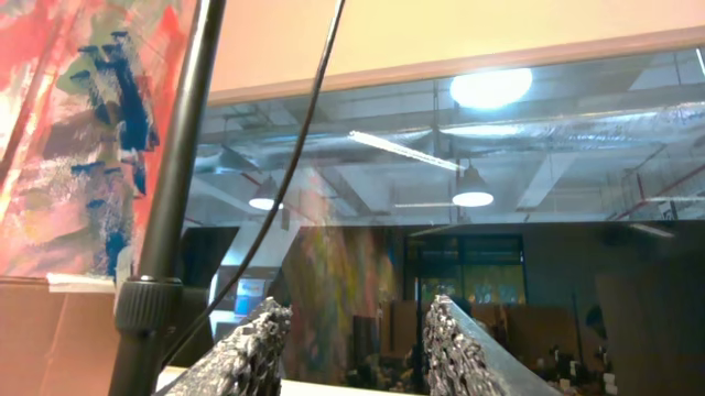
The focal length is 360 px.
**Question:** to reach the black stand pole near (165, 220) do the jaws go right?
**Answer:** no

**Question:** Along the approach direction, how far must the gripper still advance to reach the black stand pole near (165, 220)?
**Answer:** about 104 mm

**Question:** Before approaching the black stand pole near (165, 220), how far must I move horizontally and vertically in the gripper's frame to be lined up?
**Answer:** left 104 mm, down 24 mm

